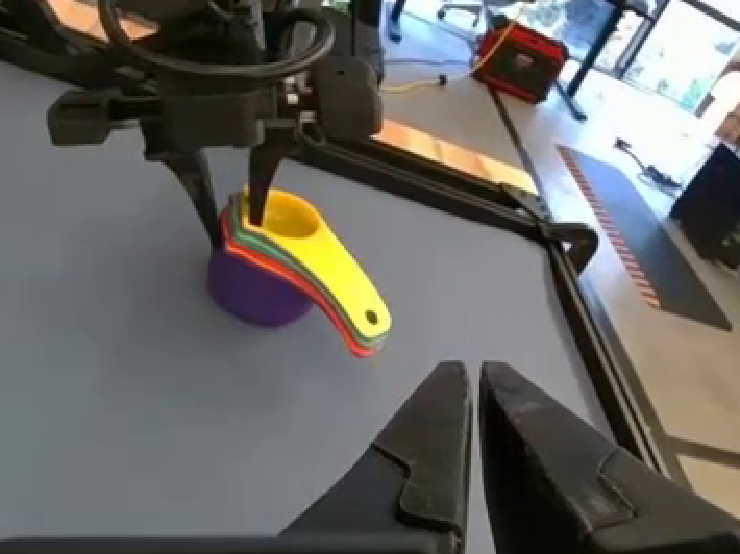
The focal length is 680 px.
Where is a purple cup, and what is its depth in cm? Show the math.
Pixel: (257, 296)
Edges: (209, 273), (298, 318)
Apparent span = √((298 − 209)² + (318 − 273)²) = 100 px
Physical span ≈ 6.6 cm
Distance from the camera = focal length × physical span ÷ apparent span = 680 × 6.6 ÷ 100 = 44.9 cm
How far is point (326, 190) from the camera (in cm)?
63.9
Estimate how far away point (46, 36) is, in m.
0.573
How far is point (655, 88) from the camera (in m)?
5.072
